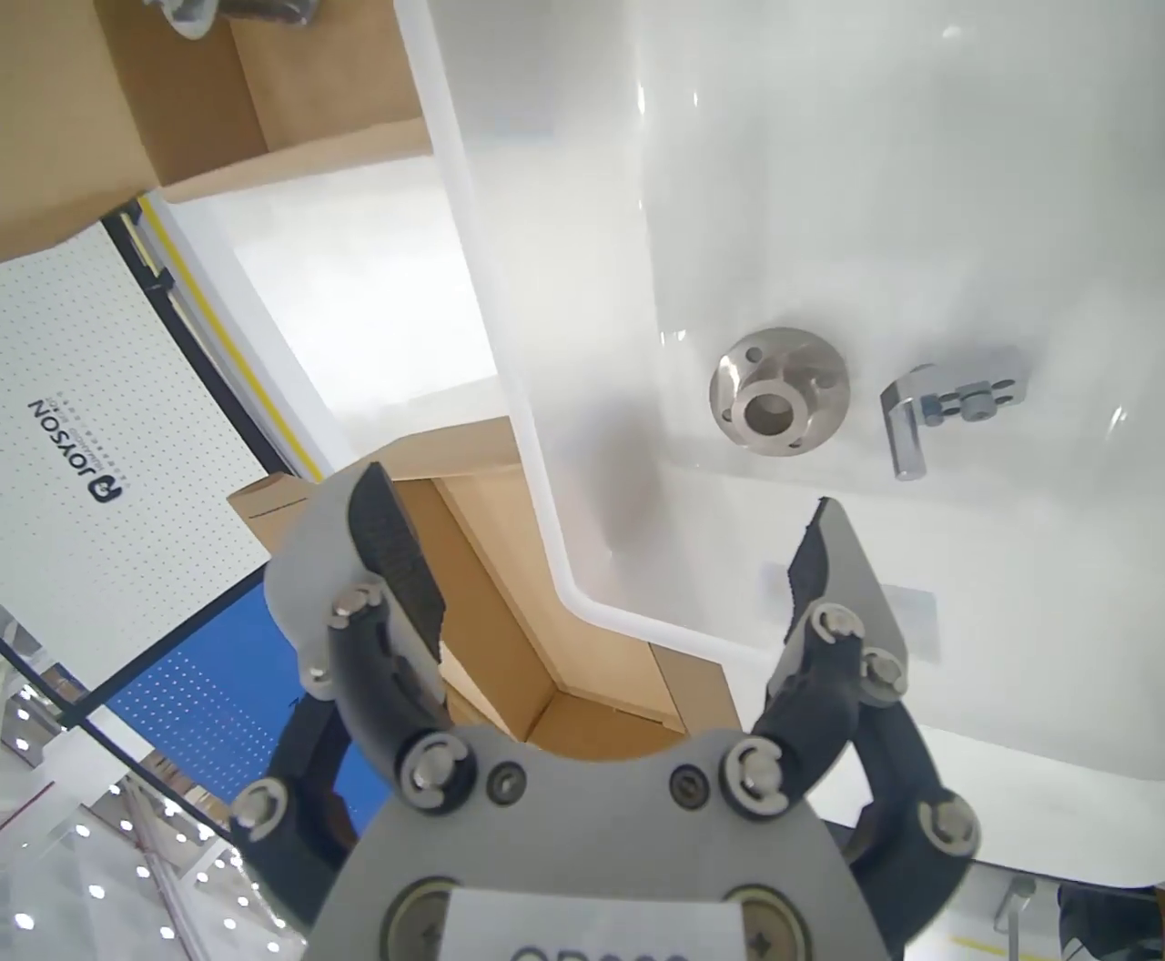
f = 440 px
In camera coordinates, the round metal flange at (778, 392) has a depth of 16.8 cm.
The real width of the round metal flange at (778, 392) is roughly 5.4 cm.
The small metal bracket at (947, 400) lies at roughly 14.4 cm from the camera.
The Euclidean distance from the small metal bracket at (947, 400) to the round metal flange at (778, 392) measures 5.5 cm.
